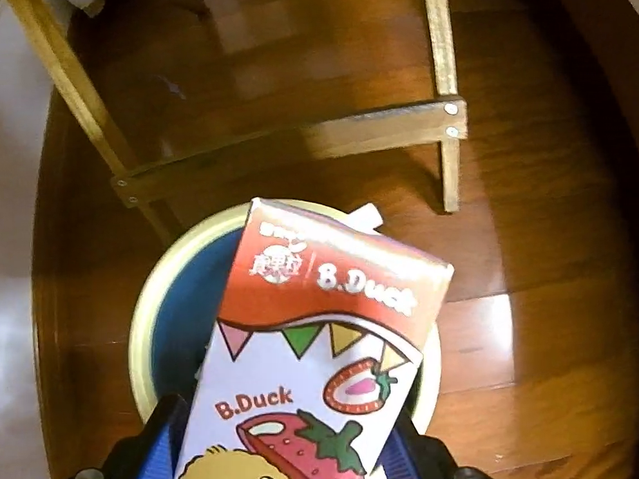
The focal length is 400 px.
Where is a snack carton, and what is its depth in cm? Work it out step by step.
Pixel: (326, 315)
Edge pixels: (196, 390), (381, 450)
Span in the image = √((381 - 196)² + (450 - 390)²) = 194 px
True span ≈ 5.2 cm
Distance from the camera = focal length · true span / span in the image = 400 · 5.2 / 194 = 10.7 cm
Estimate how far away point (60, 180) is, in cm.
74.4
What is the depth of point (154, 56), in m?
0.753
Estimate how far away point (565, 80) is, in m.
0.503
